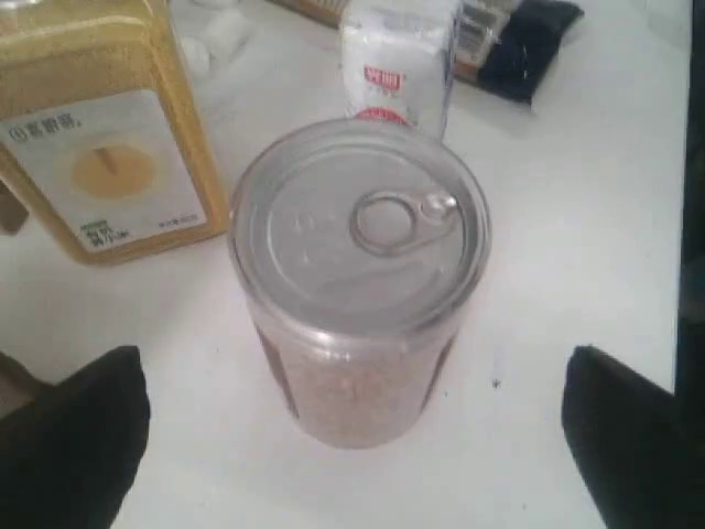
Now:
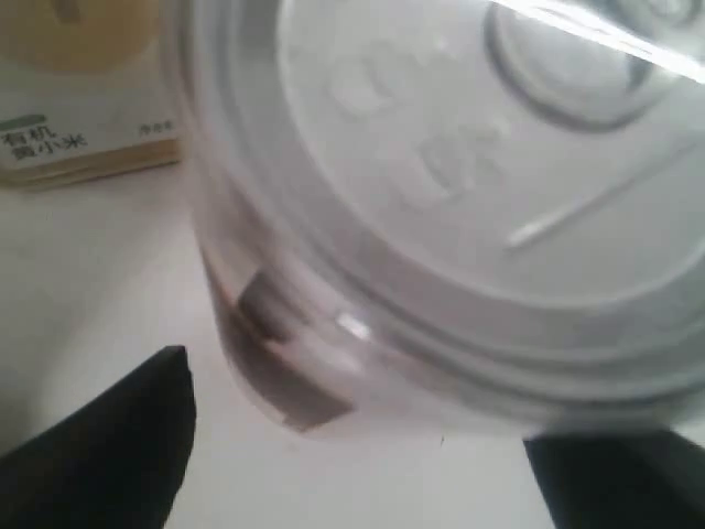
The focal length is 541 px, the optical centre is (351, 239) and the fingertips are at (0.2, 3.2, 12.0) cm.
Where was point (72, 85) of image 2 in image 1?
[119, 203]
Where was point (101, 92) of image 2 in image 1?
[134, 205]
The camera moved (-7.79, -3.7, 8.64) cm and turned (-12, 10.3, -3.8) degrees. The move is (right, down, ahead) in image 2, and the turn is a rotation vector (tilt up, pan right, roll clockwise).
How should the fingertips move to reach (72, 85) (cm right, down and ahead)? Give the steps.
In image 1: (119, 203)
Lens distortion: small
Corrected for the turn = (119, 203) rotated by (12, -10.3, 3.8) degrees = (-13, 54)
Disparity in x = -13 - 72 = -85 px
Pixels from centre = -13 - 351 = -364 px
Depth = (focal length · move right - pixels from centre · move ahead) / disparity = (541 · (-7.79) - (-364) · 8.64) / (-85) = (-4214.39 - (-3144.96)) / (-85) = -1069.43 / (-85) = 12.6 cm
Right of the camera = (x - centre x) · depth / focal length = (72 - 351) · 12.6 / 541 = -6.5 cm
Down from the camera = (y - centre y) · depth / focal length = (85 - 239) · 12.6 / 541 = -3.6 cm
From the fingertips = (right, down, depth) - fingertips = (-6.5, -3.6, 12.6) - (0.2, 3.2, 12.0) = (-6.7, -6.8, 0.6) cm
Between the fingers? no
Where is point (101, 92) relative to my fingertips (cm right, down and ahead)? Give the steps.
In image 1: (134, 205)
Lens distortion: small
Corrected for the turn = (134, 205) rotated by (12, -10.3, 3.8) degrees = (6, 58)
Disparity in x = 6 - 101 = -95 px
Pixels from centre = 6 - 351 = -345 px
Depth = (focal length · move right - pixels from centre · move ahead) / disparity = (541 · (-7.79) - (-345) · 8.64) / (-95) = (-4214.39 - (-2980.8)) / (-95) = -1233.59 / (-95) = 13.0 cm
Right of the camera = (x - centre x) · depth / focal length = (101 - 351) · 13.0 / 541 = -6.0 cm
Down from the camera = (y - centre y) · depth / focal length = (92 - 239) · 13.0 / 541 = -3.5 cm
From the fingertips = (right, down, depth) - fingertips = (-6.0, -3.5, 13.0) - (0.2, 3.2, 12.0) = (-6.2, -6.7, 1.0) cm
Between the fingers? no
